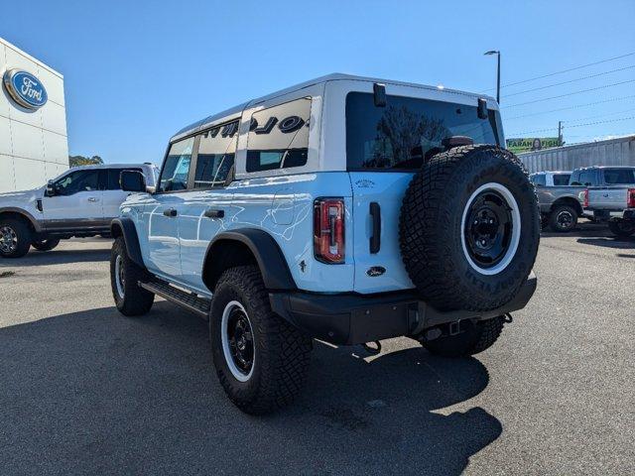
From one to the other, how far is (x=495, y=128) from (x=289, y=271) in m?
2.09

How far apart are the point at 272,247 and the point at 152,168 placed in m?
9.32

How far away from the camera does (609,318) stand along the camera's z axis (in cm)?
516

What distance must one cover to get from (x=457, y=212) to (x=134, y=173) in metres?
3.78

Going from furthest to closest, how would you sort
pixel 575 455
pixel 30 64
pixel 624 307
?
pixel 30 64, pixel 624 307, pixel 575 455

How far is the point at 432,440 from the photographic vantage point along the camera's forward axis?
108 inches

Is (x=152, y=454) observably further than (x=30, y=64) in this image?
No

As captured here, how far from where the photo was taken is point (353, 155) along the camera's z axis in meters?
2.83

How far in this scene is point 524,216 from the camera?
9.61 ft

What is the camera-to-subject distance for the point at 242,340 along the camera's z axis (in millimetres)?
3287

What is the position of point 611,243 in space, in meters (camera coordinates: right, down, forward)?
(7.35, 0.14, 12.05)

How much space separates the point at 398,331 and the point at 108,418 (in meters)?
1.93

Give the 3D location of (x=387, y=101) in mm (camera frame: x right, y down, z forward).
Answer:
(448, -874, 3092)

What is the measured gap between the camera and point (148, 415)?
10.3 ft

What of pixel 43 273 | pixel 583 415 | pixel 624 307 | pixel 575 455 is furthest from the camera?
pixel 43 273

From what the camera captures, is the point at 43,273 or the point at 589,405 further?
the point at 43,273

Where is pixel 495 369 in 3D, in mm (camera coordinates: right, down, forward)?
(1407, 1038, 3811)

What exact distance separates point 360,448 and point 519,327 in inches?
114

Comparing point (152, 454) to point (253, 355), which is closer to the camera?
point (152, 454)

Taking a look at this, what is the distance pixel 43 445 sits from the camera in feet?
9.07

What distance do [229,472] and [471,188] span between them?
6.47ft

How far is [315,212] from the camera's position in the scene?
8.71 feet

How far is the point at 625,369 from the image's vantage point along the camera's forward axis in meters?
3.73
